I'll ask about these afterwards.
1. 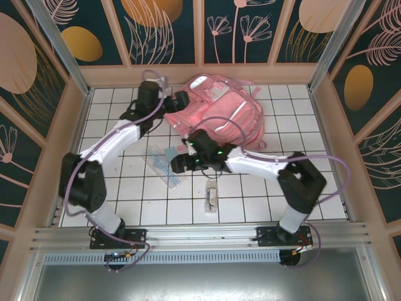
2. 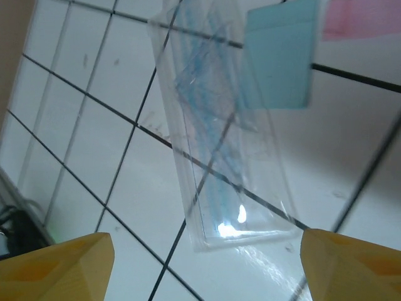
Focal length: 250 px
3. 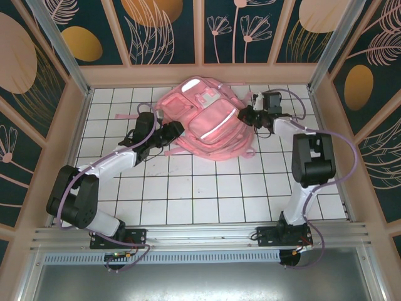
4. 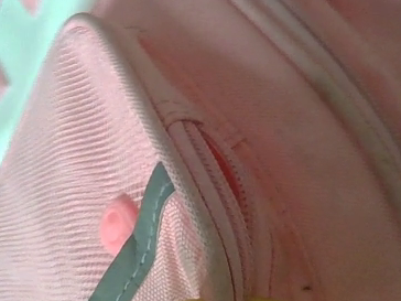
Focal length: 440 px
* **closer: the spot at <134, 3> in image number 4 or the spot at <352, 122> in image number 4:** the spot at <352, 122> in image number 4
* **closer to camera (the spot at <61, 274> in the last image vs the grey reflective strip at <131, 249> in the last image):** the grey reflective strip at <131, 249> in the last image
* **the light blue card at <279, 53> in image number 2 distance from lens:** 0.180 m
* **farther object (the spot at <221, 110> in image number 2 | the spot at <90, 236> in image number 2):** the spot at <221, 110> in image number 2
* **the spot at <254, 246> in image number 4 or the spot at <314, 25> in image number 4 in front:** the spot at <254, 246> in image number 4
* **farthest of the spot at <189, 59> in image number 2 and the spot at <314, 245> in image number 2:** the spot at <189, 59> in image number 2
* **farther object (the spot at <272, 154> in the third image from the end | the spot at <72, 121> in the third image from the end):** the spot at <72, 121> in the third image from the end
